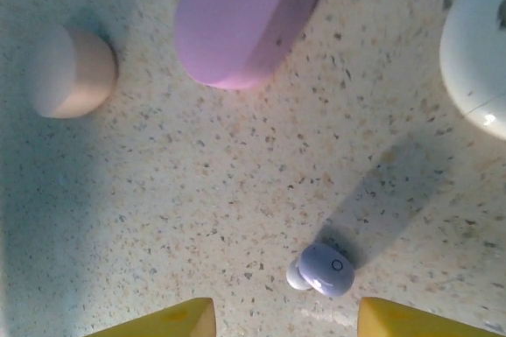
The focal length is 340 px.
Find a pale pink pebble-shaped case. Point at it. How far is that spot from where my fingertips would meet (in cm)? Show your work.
Where the fingertips would meet: pixel (286, 315), depth ≈ 9.3 cm
Pale pink pebble-shaped case: pixel (238, 22), depth ≈ 10.9 cm
Ahead = object depth − fingertip depth = 10.9 − 9.3 = 1.6 cm
Right of the fingertips ≈ -1.5 cm
Down from the fingertips ≈ -8.8 cm
Straight-line distance = √(ahead² + right² + down²) = √(1.6² + (-1.5)² + (-8.8)²) = 9.1 cm
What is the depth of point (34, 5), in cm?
22.4
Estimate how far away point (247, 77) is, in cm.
12.0
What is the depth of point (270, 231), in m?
0.147
